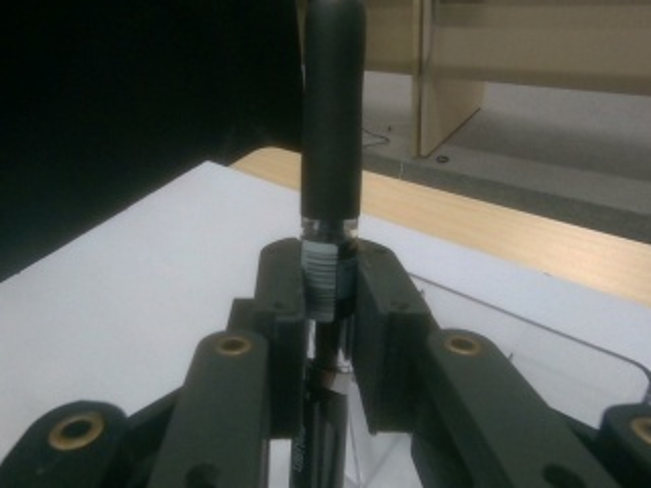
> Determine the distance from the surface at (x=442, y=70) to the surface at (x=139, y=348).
1604 mm
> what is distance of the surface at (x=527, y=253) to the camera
391 mm
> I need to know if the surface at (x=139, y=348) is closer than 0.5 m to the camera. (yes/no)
yes
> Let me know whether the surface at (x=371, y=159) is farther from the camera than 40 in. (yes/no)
yes
